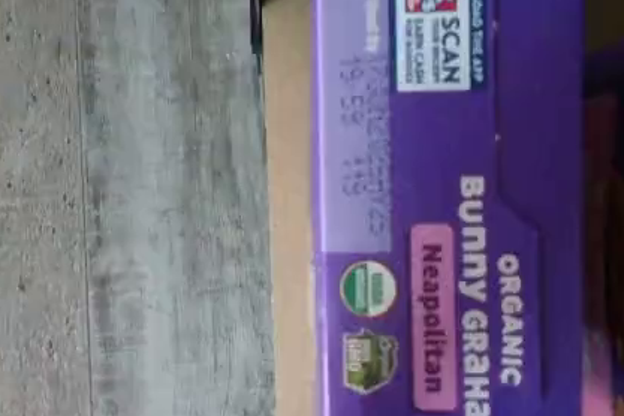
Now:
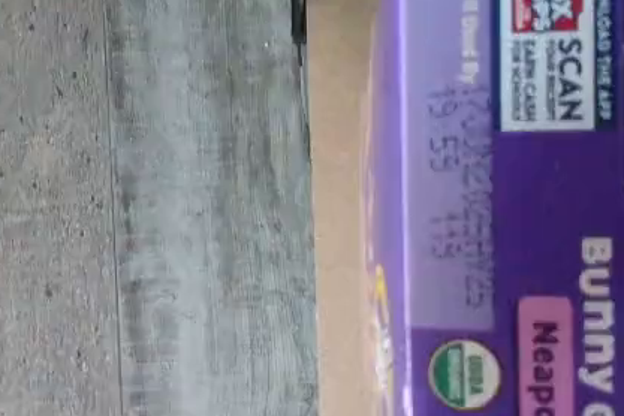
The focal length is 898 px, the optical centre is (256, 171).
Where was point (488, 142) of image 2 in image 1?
[387, 101]
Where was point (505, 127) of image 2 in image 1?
[400, 88]
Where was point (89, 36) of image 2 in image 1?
[62, 46]
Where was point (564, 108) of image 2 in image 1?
[446, 72]
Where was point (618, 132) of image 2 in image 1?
[488, 92]
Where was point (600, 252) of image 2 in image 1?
[475, 187]
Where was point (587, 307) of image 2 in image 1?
[465, 232]
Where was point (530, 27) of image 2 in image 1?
[419, 8]
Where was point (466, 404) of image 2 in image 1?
[369, 313]
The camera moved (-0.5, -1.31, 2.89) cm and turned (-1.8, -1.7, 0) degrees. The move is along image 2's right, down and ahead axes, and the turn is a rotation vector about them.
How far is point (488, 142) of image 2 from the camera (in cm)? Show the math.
Match in image 1: (387, 101)
Lens distortion: small
With the camera's turn undone = (387, 101) rotated by (1.8, 1.7, 0) degrees = (415, 72)
Disparity in x = 415 - 488 = -73 px
Pixels from centre = 415 - 256 = 159 px
Depth = (focal length * move right - pixels from centre * move ahead) / disparity = (898 * (-0.5) - 159 * 2.89) / (-73) = (-449 - 459.51) / (-73) = -908.51 / (-73) = 12.4 cm
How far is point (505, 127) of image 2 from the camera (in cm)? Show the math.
Match in image 1: (400, 88)
Lens distortion: small
With the camera's turn undone = (400, 88) rotated by (1.8, 1.7, 0) degrees = (428, 59)
Disparity in x = 428 - 505 = -77 px
Pixels from centre = 428 - 256 = 172 px
Depth = (focal length * move right - pixels from centre * move ahead) / disparity = (898 * (-0.5) - 172 * 2.89) / (-77) = (-449 - 497.08) / (-77) = -946.08 / (-77) = 12.3 cm
